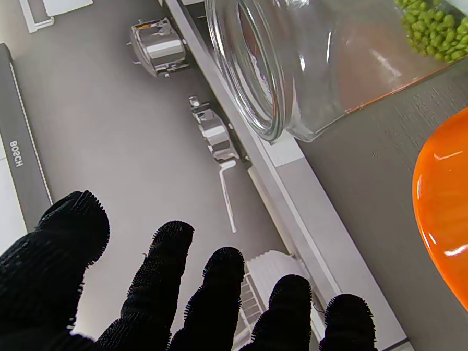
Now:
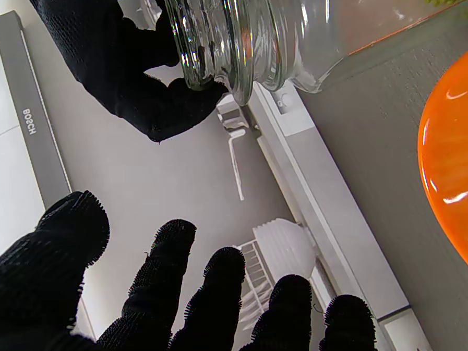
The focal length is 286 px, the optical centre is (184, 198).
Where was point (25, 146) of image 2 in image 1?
[11, 178]
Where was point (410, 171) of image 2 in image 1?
[403, 208]
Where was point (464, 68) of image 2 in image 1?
[458, 128]
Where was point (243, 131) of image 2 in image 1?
[234, 162]
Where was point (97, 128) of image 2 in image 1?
[87, 160]
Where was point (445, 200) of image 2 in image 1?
[445, 252]
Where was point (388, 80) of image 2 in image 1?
[376, 120]
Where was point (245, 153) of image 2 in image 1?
[237, 186]
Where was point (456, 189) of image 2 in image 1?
[455, 241]
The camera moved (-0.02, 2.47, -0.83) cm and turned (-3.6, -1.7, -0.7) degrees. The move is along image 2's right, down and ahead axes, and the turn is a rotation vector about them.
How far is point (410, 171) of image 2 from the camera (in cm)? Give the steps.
In image 1: (403, 208)
Lens distortion: small
With the camera's turn undone = (403, 208) rotated by (3.6, 1.7, 0.7) degrees = (417, 193)
Shift in y = 193 - 171 = 22 px
Pixels from centre = 193 - 198 = -5 px
Depth = (focal length × move down - pixels from centre × move ahead) / shift = (286 × 2.47 - (-5) × (-0.83)) / 22 = (706.42 - 4.15) / 22 = 702.27 / 22 = 31.9 cm
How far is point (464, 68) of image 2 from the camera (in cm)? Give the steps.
In image 1: (458, 128)
Lens distortion: too large to triangulate
Depth by eye ≈ 14.6 cm
